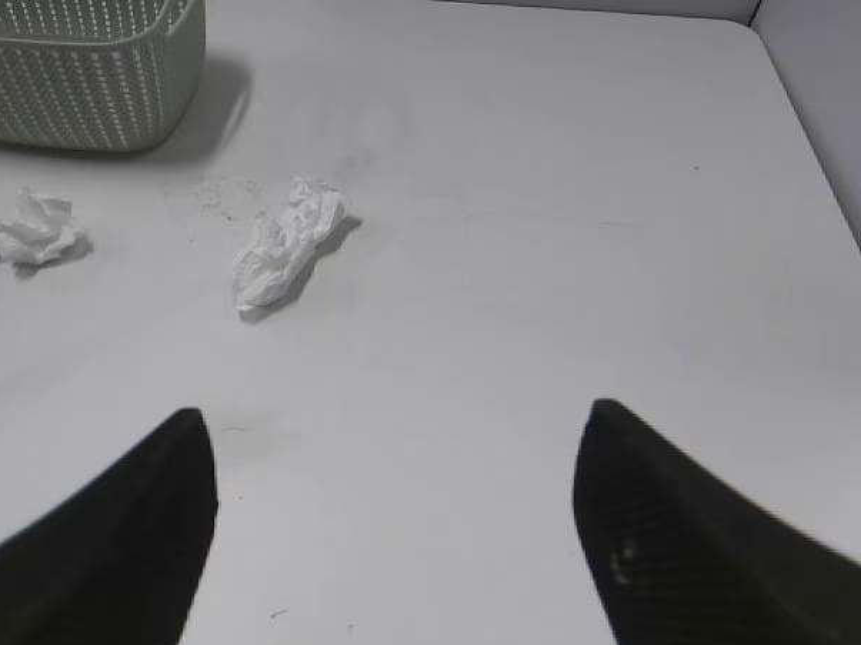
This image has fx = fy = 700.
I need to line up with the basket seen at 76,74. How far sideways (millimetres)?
184 millimetres to the left.
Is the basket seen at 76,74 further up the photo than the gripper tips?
Yes.
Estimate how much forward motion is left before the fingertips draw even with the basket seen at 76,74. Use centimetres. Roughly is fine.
34 centimetres.
